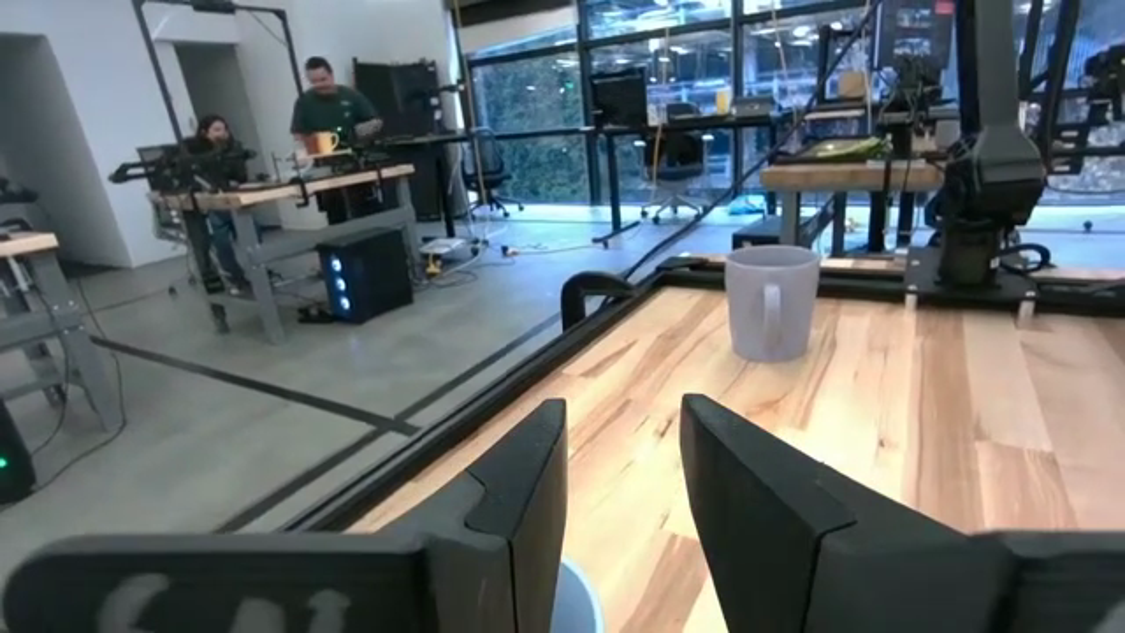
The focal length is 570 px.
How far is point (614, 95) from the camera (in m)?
4.024
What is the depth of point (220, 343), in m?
3.366
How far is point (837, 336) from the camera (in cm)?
60.5
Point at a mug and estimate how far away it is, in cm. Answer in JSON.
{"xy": [770, 273], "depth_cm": 53.6}
